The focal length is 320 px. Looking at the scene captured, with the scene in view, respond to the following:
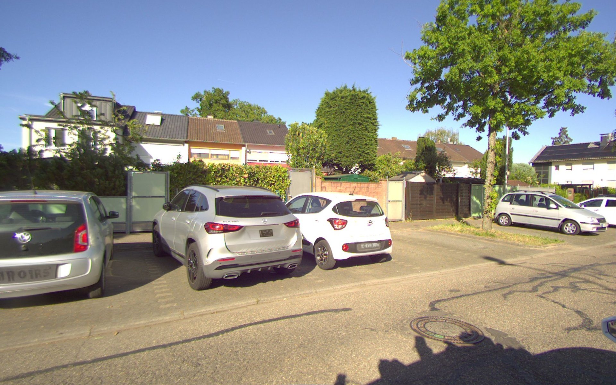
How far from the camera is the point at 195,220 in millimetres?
4889

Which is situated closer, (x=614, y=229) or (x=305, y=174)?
(x=305, y=174)

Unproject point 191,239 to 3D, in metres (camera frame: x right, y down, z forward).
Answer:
(-1.96, 0.70, 5.18)

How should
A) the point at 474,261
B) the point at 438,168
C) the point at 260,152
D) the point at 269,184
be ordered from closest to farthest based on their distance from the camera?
the point at 474,261 < the point at 269,184 < the point at 438,168 < the point at 260,152

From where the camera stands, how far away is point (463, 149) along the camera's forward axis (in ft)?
151

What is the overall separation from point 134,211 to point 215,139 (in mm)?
19973

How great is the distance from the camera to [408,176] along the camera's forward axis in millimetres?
15445

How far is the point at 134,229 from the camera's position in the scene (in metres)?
9.64

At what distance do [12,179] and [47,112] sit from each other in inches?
878

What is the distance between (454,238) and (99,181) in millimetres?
10973

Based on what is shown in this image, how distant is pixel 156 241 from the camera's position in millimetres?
6944

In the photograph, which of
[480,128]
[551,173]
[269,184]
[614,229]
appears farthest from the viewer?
[551,173]

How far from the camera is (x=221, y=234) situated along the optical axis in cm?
460

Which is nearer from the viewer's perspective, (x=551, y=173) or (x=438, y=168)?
(x=438, y=168)

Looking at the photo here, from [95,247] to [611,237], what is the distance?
16466 mm

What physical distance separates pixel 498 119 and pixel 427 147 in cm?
963

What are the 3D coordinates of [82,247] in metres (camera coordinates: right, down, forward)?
(-3.05, 0.67, 4.23)

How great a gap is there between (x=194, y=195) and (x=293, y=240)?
5.91ft

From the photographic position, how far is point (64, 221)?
4.24 metres

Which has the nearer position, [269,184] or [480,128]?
[269,184]

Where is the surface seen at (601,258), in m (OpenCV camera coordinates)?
(7.44, 1.55, 8.08)

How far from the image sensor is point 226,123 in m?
32.4

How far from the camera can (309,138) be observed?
54.6ft
